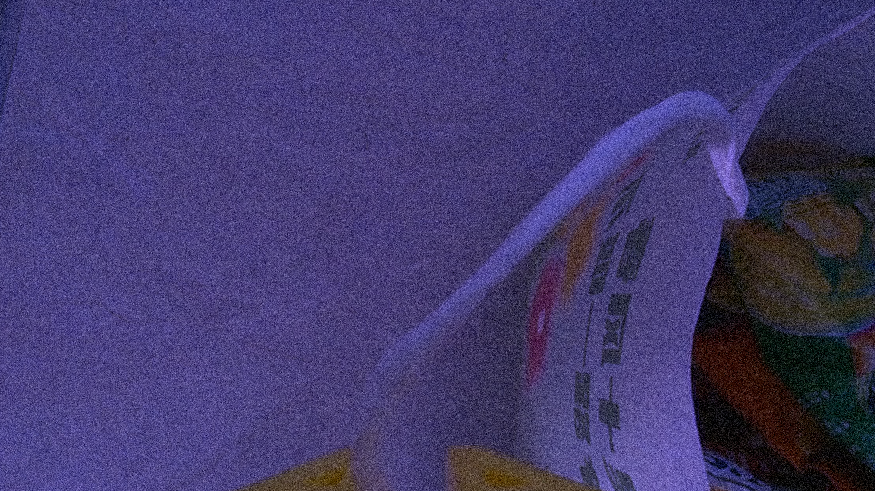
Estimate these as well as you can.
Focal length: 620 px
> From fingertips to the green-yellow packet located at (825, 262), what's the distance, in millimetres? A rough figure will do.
about 153 mm
